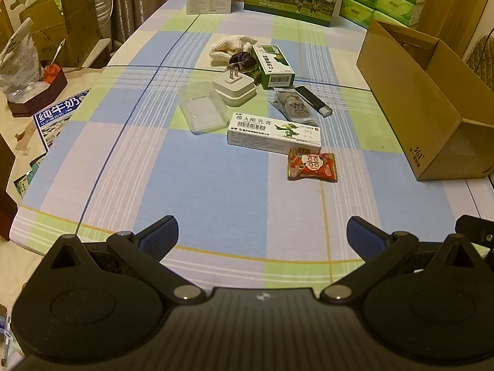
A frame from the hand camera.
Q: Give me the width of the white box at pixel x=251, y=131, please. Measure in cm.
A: I'd put it at 4.5 centimetres.
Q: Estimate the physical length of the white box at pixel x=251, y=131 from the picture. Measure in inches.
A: 4.9 inches, roughly.
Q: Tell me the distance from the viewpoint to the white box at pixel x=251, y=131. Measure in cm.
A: The camera is 33.7 centimetres from the white box at pixel x=251, y=131.
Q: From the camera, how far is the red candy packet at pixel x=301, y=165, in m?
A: Close to 0.324 metres.
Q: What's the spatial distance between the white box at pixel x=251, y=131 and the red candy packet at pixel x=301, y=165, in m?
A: Estimated: 0.078 metres.
